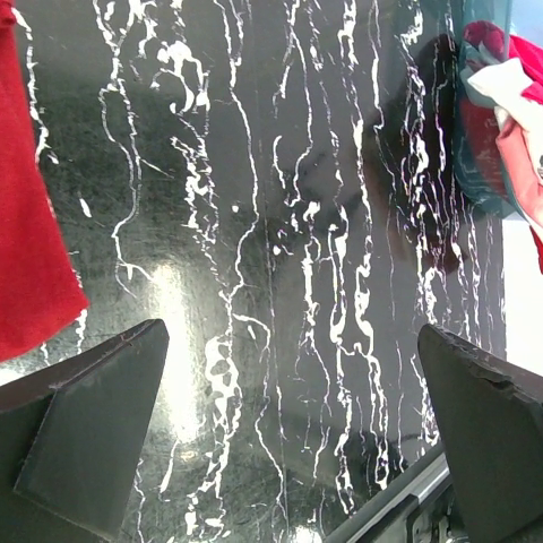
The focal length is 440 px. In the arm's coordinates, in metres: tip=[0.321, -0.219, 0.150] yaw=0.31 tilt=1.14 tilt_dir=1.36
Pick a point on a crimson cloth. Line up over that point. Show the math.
Crimson cloth: pixel (8, 291)
Where the gripper would land: (108, 314)
Offset right in the image ≈ -0.057 m
Offset up in the image ≈ 0.012 m
Image right, in the arm's axes = (cos(yaw), sin(yaw)) = (cos(0.31), sin(0.31)) = (0.952, 0.305)
Image up, in the arm's axes = (-sin(yaw), cos(yaw)) = (-0.305, 0.952)
Move = offset right * image right + offset up * image up = -0.057 * (0.952, 0.305) + 0.012 * (-0.305, 0.952) = (-0.058, -0.006) m
Target = tip + move = (0.321, -0.219) + (-0.058, -0.006) = (0.263, -0.225) m
Distance to move = sqrt((-0.058)^2 + (-0.006)^2) = 0.058 m
Already lined up (within 0.02 m)? 0.058 >= 0.02, so no
